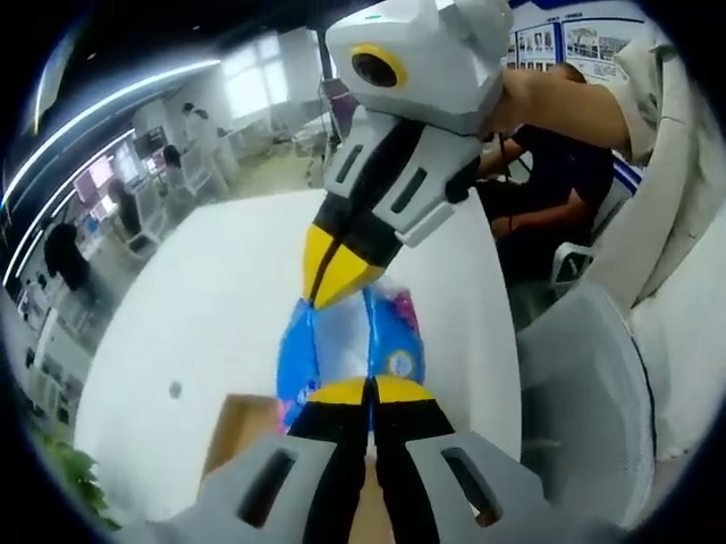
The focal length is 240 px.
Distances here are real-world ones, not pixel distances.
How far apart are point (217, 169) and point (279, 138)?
5.551 ft

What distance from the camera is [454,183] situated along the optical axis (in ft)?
0.357

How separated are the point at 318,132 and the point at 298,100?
2.463 m

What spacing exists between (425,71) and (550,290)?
109.1 cm

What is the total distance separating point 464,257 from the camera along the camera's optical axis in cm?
45.8

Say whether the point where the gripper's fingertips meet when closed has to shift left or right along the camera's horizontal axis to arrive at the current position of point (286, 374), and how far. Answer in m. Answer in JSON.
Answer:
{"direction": "left", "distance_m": 0.049}

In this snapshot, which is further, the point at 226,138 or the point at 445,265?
the point at 226,138

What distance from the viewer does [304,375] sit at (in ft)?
0.412

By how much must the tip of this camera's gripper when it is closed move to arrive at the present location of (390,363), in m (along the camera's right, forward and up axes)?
(0.014, 0.007, -0.004)

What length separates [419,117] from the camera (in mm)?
102

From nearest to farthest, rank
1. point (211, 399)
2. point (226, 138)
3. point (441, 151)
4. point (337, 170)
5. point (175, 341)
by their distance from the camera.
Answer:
point (441, 151) → point (337, 170) → point (211, 399) → point (175, 341) → point (226, 138)

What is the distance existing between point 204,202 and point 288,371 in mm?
3246

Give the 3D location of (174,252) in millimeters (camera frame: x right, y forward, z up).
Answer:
(-724, 658, 66)

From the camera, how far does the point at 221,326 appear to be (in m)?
0.411

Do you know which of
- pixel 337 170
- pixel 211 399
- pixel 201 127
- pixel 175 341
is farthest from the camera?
pixel 201 127

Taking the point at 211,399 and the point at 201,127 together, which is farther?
the point at 201,127

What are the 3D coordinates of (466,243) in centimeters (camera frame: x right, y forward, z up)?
(20.7, 48.8, 5.8)

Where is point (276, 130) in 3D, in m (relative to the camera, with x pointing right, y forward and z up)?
(-1.819, 3.770, 2.665)

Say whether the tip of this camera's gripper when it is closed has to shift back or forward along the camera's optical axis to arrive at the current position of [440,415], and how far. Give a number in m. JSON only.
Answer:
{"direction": "back", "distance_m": 0.057}

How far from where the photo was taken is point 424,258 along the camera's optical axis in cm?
47.1

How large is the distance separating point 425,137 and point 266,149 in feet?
16.167

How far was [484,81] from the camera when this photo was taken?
2.56 inches

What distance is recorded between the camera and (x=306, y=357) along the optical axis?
13.0 centimetres

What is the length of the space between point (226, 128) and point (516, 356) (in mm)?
5258

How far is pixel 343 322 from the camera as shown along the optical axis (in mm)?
147

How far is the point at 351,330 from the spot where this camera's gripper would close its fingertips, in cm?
2.7
